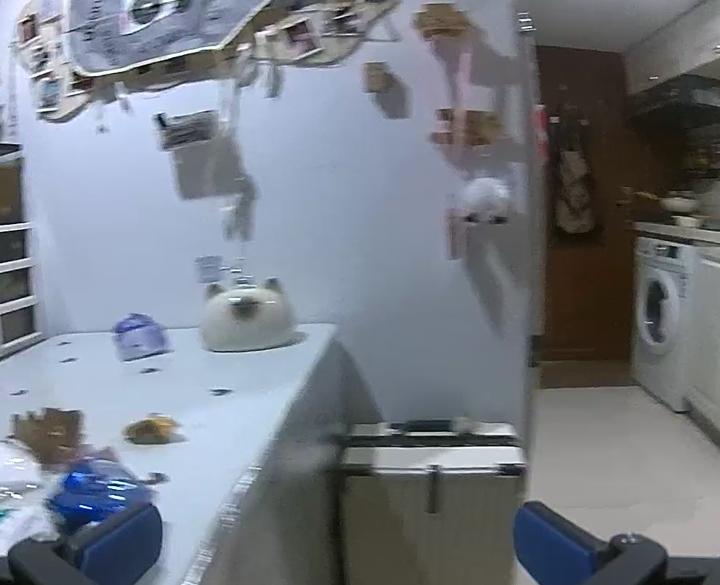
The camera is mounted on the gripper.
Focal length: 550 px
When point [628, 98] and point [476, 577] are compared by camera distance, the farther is point [628, 98].
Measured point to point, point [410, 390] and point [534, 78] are 72 centimeters apart.
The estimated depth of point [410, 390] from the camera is 113 centimeters.
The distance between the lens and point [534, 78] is 105 centimeters.
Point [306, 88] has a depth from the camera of 107 centimeters.
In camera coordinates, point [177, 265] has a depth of 116 centimeters.
